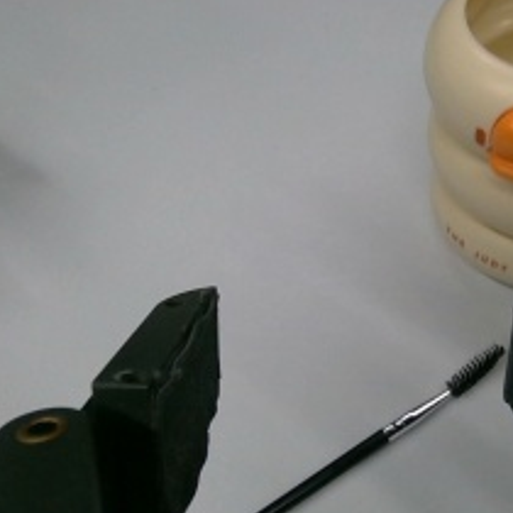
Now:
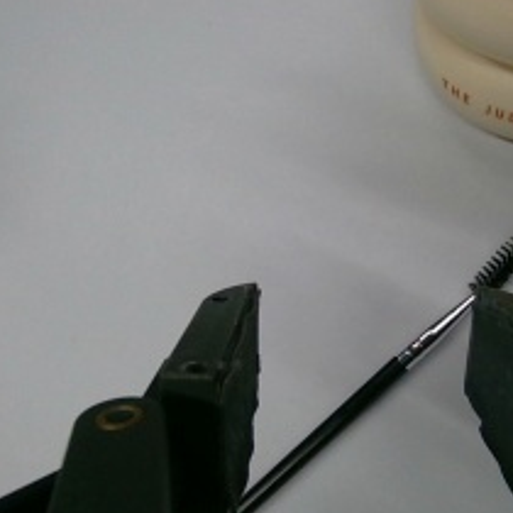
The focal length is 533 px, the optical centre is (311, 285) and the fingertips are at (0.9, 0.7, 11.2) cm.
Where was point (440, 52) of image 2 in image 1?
[449, 210]
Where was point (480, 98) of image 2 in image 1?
[471, 245]
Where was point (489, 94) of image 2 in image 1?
[479, 243]
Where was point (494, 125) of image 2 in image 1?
[480, 265]
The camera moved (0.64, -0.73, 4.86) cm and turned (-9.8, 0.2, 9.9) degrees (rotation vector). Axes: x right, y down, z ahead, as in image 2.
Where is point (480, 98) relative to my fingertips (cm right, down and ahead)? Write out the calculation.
In image 1: (471, 245)
Lens distortion: small
Without the rotation = (471, 245) rotated by (9.8, -0.2, -9.9) degrees = (457, 124)
Parallax in y = 124 - 98 = 26 px
Pixels from centre = 124 - 285 = -161 px
Depth = (focal length * move down - pixels from centre * move ahead) / parallax = (533 * (-0.73) - (-161) * 4.86) / 26 = (-389.09 - (-782.46)) / 26 = 393.37 / 26 = 15.1 cm
Right of the camera = (x - centre x) * depth / focal length = (480 - 311) * 15.1 / 533 = 4.8 cm
Down from the camera = (y - centre y) * depth / focal length = (98 - 285) * 15.1 / 533 = -5.3 cm
Offset = (right, down, depth) - fingertips = (4.8, -5.3, 15.1) - (0.9, 0.7, 11.2) = (3.9, -6.0, 3.9) cm
Would closing now pinch that exact spot? no
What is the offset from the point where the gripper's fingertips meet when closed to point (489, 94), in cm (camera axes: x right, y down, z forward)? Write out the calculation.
In image 1: (479, 243)
Lens distortion: small
Without the rotation = (479, 243) rotated by (9.8, -0.2, -9.9) degrees = (464, 120)
Parallax in y = 120 - 94 = 26 px
Pixels from centre = 120 - 285 = -165 px
Depth = (focal length * move down - pixels from centre * move ahead) / parallax = (533 * (-0.73) - (-165) * 4.86) / 26 = (-389.09 - (-801.9)) / 26 = 412.81 / 26 = 15.9 cm
Right of the camera = (x - centre x) * depth / focal length = (489 - 311) * 15.9 / 533 = 5.3 cm
Down from the camera = (y - centre y) * depth / focal length = (94 - 285) * 15.9 / 533 = -5.7 cm
Offset = (right, down, depth) - fingertips = (5.3, -5.7, 15.9) - (0.9, 0.7, 11.2) = (4.4, -6.4, 4.7) cm
Would closing now pinch that exact spot? no
